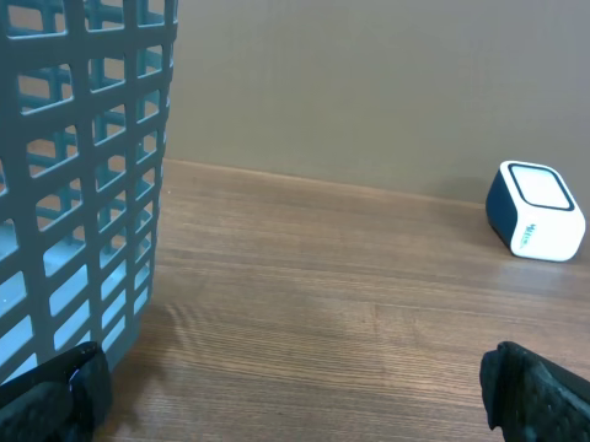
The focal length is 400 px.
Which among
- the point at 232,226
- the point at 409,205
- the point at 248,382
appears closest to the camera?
the point at 248,382

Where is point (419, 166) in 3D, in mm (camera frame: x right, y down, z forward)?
(192, -84, 610)

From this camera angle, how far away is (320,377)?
305 mm

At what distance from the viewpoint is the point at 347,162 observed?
2.008ft

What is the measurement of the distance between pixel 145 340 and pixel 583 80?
628 millimetres

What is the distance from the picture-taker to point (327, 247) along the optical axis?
0.461 m

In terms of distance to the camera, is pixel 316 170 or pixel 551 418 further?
pixel 316 170

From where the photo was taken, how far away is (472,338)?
0.363 meters

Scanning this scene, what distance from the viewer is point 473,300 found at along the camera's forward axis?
0.412 meters

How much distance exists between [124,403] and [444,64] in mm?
532

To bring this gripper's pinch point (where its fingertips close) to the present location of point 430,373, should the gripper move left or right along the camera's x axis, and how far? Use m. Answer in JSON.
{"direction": "right", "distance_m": 0.109}

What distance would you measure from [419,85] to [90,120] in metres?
0.489

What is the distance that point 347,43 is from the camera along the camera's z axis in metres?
0.528

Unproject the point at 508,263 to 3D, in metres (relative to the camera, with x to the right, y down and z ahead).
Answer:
(0.262, 0.052, 0.483)

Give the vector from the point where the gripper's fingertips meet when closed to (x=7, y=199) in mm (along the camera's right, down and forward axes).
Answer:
(-93, -41, 33)

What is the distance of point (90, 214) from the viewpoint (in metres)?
0.178

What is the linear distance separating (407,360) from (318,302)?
0.095 metres

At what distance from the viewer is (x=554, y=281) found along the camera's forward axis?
0.462 m

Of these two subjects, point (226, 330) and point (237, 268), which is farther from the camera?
point (237, 268)

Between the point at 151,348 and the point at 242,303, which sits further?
the point at 242,303

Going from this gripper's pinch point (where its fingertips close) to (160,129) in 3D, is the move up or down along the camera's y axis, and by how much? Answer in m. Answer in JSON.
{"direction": "up", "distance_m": 0.085}

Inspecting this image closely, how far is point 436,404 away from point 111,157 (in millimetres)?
278

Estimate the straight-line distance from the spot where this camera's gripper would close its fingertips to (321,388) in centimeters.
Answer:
22.2

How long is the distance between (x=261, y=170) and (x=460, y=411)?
1.430 feet

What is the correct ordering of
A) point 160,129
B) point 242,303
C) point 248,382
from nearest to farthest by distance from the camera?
1. point 160,129
2. point 248,382
3. point 242,303

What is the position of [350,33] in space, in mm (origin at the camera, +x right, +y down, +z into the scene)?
(73, -247, 522)

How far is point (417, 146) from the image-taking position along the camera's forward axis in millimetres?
594
